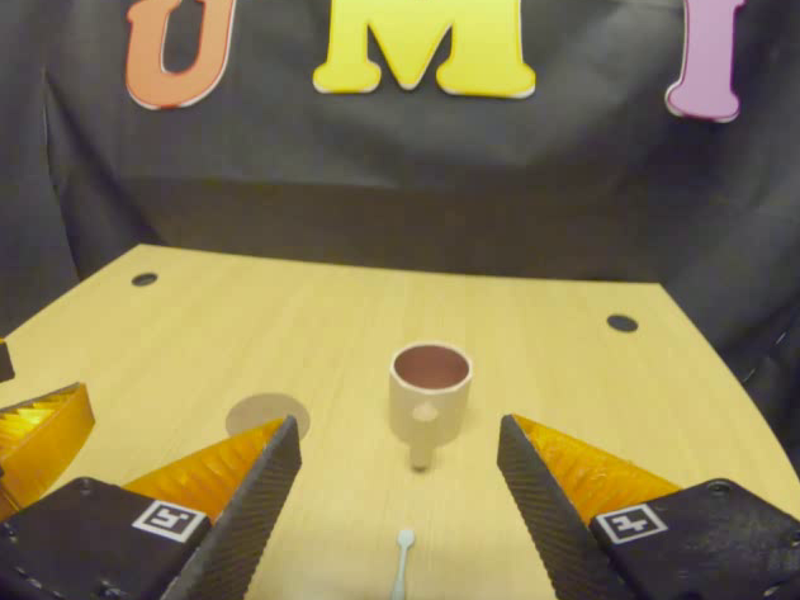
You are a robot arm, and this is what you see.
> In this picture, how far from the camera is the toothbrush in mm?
Roughly 249 mm
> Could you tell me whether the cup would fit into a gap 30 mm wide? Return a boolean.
False
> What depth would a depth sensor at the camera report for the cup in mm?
Roughly 361 mm
